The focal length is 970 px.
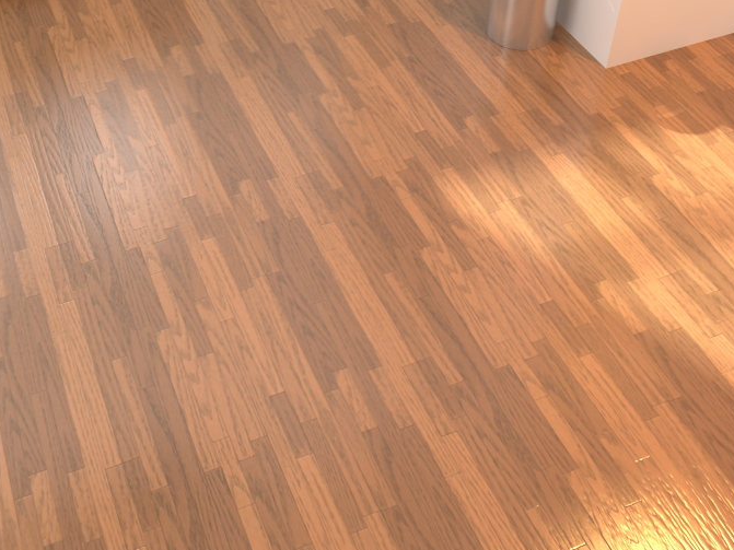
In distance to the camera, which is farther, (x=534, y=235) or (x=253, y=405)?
(x=534, y=235)

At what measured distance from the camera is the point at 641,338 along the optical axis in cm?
267

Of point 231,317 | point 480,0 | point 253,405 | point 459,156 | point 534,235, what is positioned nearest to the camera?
point 253,405

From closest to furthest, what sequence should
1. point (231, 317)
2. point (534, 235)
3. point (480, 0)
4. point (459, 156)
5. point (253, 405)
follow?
point (253, 405)
point (231, 317)
point (534, 235)
point (459, 156)
point (480, 0)

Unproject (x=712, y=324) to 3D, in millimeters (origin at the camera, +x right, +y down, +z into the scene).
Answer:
(936, 131, 2707)

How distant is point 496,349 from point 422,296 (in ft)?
0.85

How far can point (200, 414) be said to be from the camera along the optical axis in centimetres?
248

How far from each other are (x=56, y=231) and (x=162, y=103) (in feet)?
2.18

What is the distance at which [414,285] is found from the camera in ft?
9.11

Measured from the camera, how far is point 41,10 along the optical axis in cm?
369

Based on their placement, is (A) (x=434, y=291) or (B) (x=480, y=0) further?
(B) (x=480, y=0)

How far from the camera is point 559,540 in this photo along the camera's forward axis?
2279 mm

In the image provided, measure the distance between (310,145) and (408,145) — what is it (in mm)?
323

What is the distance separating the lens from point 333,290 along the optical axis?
109 inches

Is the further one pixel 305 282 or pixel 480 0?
pixel 480 0

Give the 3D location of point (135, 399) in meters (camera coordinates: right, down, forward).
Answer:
(-0.60, 0.32, 2.50)

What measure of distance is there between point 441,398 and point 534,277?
51 cm

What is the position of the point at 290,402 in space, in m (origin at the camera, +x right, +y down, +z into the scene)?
(-0.20, 0.33, 2.51)

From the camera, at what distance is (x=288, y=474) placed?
2.37 m

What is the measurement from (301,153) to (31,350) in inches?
42.2

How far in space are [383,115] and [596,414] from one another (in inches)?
51.0

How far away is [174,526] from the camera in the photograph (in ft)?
7.47

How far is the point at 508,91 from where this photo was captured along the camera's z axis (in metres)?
3.38
